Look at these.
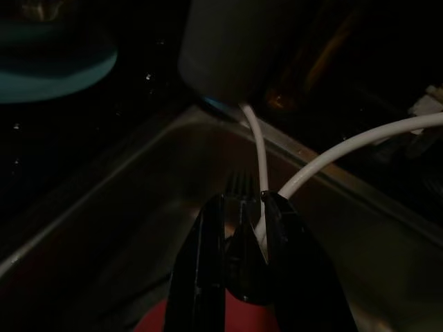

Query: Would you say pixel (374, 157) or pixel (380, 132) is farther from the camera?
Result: pixel (374, 157)
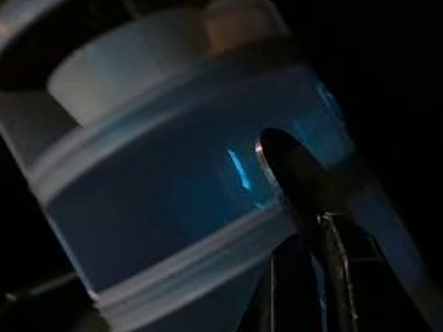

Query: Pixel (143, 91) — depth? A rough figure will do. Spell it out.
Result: eighteen inches
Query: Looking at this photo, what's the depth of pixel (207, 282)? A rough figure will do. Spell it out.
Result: eighteen inches
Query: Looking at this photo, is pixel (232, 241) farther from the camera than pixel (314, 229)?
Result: yep
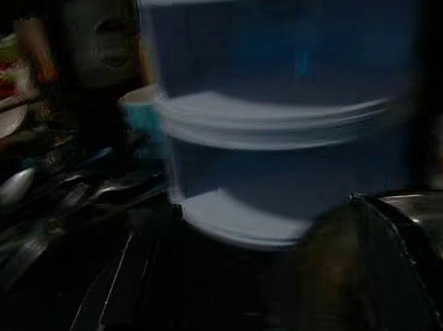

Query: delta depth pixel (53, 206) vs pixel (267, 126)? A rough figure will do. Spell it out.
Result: seven inches
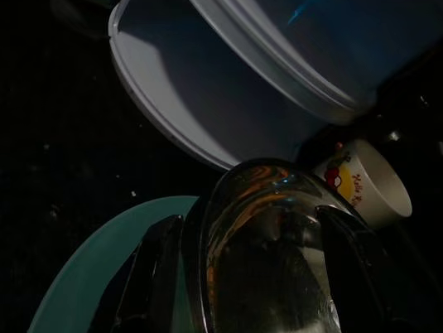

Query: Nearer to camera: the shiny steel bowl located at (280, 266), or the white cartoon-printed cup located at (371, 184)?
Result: the shiny steel bowl
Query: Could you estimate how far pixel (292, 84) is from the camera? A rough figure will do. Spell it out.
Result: eight inches
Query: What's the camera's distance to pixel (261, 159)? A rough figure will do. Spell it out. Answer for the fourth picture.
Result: seven inches
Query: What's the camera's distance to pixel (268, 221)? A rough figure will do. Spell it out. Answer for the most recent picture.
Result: seven inches
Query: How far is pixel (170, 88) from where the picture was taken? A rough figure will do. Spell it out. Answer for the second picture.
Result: eighteen inches
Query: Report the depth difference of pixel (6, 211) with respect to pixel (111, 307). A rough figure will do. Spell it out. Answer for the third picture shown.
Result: sixteen inches
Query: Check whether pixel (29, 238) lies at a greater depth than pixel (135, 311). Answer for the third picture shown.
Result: yep
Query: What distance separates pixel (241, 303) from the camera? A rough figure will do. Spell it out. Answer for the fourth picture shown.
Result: six inches
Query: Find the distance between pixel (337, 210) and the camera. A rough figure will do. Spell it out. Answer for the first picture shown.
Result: thirteen inches
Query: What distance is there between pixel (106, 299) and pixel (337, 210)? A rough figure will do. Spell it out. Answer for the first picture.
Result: eleven inches
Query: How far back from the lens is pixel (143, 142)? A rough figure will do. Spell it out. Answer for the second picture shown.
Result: eighteen inches
